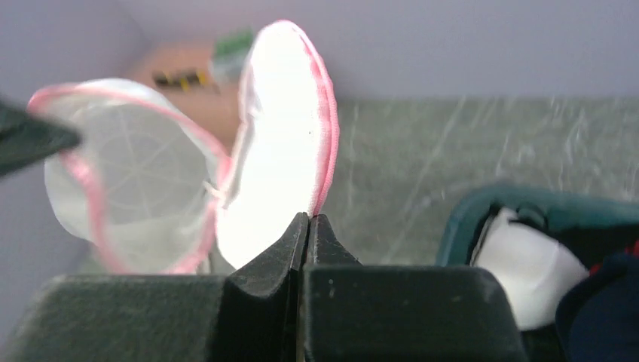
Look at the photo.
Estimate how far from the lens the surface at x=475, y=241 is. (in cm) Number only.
43.5
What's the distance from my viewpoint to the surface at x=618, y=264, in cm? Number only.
31.7
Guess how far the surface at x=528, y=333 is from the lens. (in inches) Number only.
15.1
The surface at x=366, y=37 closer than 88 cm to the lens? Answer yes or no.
Yes
